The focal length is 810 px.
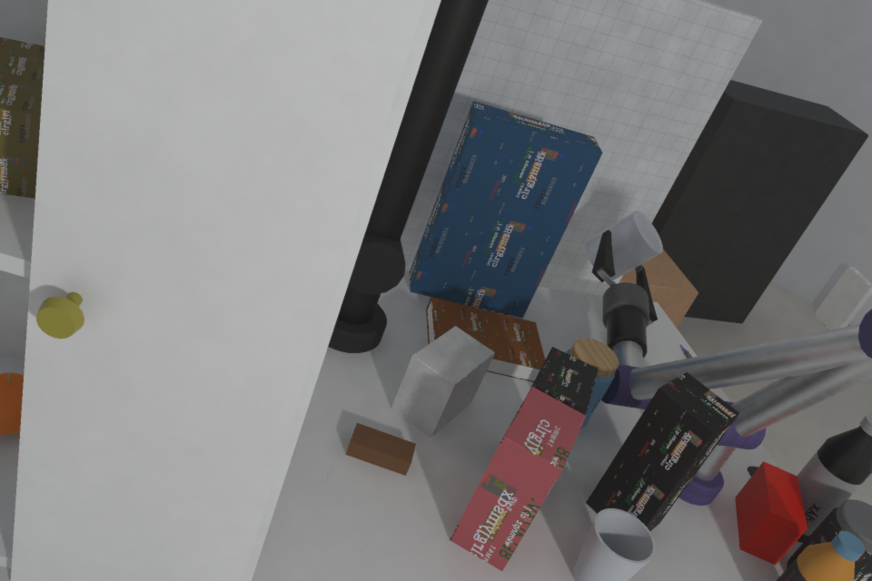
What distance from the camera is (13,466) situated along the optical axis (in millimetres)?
768

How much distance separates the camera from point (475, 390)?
1.07m

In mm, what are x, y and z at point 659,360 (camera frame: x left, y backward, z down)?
(-370, -1334, 116)

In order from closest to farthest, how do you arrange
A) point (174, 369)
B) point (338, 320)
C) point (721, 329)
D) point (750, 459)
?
point (174, 369)
point (338, 320)
point (750, 459)
point (721, 329)

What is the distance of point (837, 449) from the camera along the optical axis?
1.01 m

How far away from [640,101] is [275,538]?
3.150 feet

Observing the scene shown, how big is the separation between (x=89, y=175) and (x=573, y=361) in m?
0.62

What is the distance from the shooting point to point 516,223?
1199mm

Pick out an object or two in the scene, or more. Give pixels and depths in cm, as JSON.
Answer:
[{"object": "box", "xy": [664, 450], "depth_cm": 90.8}, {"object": "block", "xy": [769, 513], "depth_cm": 98.7}]

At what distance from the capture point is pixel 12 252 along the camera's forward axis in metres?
0.53

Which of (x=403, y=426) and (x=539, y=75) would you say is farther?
(x=539, y=75)

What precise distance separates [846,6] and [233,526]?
344.8cm

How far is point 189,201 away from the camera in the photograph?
0.48 meters

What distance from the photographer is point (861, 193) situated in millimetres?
3448

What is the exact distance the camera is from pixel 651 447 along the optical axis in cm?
91.9

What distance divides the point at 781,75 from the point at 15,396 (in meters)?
3.43

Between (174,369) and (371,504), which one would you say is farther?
(371,504)

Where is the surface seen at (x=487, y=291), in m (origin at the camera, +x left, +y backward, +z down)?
(-0.081, -1.267, 0.002)
